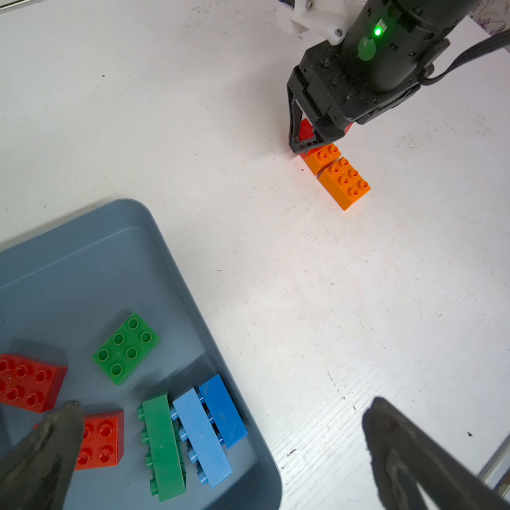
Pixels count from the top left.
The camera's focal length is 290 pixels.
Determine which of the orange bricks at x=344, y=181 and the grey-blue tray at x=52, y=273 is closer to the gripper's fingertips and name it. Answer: grey-blue tray
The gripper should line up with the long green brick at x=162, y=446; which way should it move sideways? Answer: left
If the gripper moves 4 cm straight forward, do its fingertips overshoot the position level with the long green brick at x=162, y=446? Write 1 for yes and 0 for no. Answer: 0
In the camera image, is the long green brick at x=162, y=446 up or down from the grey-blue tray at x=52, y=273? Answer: down
